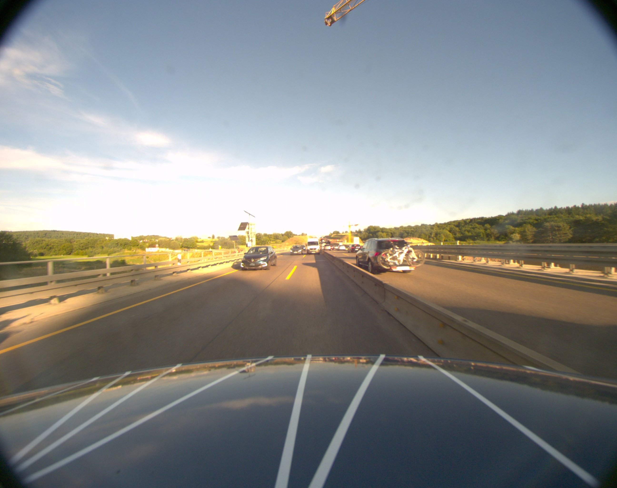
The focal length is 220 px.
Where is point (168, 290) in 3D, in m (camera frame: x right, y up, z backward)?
(-5.77, -1.80, -8.88)

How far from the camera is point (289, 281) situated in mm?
10010

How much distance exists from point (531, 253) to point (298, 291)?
10.7m

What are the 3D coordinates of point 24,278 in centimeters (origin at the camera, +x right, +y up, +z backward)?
(-7281, -823, -5536)

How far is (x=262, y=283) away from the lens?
9.69 meters

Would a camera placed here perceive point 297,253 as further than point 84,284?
Yes

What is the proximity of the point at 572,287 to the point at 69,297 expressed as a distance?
50.8 feet

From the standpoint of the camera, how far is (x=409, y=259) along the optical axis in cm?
734

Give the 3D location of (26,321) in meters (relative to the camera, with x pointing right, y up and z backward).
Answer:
(-6.24, -1.65, -4.78)

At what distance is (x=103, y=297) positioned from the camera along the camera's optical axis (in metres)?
7.38

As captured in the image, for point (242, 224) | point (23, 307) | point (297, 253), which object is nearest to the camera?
point (23, 307)

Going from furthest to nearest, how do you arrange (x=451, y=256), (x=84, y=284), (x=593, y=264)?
(x=451, y=256)
(x=593, y=264)
(x=84, y=284)

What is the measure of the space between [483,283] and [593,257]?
3.64m

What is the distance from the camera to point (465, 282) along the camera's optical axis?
328 inches

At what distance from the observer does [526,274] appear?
952 centimetres

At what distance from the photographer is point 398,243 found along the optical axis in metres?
8.22

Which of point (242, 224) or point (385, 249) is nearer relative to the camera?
point (385, 249)

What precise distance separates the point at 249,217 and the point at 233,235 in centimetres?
423

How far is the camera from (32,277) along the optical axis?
217ft

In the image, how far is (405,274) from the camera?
7506 millimetres

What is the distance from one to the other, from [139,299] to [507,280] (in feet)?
44.4

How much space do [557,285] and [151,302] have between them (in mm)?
13634

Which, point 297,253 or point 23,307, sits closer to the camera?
point 23,307
